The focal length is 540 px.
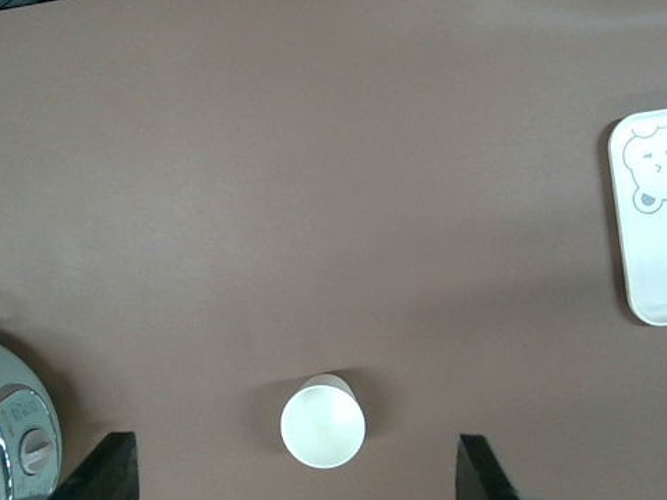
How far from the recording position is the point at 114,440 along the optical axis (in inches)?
5.59

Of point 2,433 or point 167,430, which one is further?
point 167,430

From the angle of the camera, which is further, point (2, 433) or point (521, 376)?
point (521, 376)

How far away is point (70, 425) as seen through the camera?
576 mm

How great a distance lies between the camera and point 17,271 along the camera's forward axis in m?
0.572

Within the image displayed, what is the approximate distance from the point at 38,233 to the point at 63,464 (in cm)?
25.0

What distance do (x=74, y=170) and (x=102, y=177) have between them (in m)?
0.031

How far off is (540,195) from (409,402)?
0.845 ft

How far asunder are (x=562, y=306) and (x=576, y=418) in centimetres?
12.1

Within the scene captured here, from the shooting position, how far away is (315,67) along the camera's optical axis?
1.859ft

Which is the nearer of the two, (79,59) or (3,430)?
(3,430)

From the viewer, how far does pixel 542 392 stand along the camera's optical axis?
1.879ft

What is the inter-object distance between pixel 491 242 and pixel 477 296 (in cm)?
5.8

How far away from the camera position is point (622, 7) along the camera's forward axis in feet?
1.851

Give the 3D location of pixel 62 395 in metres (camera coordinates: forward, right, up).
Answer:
(0.575, -0.291, -0.156)

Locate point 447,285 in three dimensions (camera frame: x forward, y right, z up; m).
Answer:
(0.571, 0.120, -0.037)

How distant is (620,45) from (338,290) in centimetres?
38.9

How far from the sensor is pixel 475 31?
0.565 m

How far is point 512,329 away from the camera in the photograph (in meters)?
0.572

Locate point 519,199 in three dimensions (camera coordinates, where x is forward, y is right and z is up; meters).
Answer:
(0.569, 0.194, 0.053)

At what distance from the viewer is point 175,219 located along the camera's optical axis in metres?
0.571
